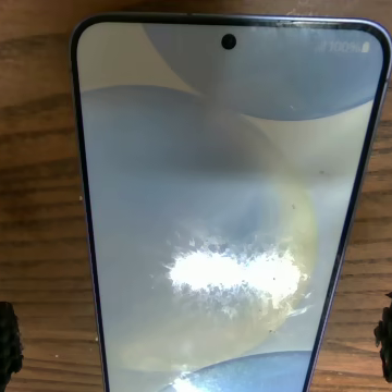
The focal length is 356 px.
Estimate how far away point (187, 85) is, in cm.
8.4
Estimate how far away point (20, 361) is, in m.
0.093
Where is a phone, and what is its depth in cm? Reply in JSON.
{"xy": [220, 196], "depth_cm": 9.5}
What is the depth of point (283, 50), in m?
0.079
